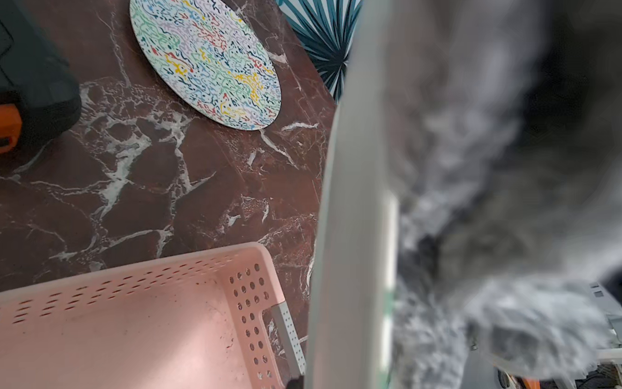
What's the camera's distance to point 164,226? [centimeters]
About 35.2 cm.
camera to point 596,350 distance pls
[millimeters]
Roughly 65 mm from the viewpoint.
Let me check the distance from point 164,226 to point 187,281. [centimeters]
My estimate is 6.5 cm.
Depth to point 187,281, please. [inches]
13.3 in, roughly.
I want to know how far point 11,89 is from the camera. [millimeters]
Estimated at 234 mm.
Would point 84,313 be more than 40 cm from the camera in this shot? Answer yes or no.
No.
